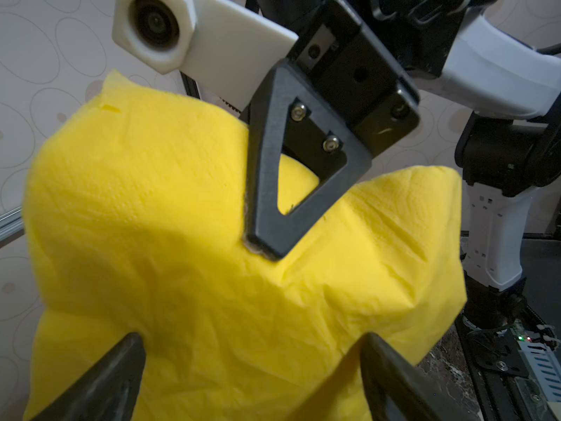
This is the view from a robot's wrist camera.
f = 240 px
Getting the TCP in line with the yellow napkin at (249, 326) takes 0.1 cm left and 1.4 cm up.
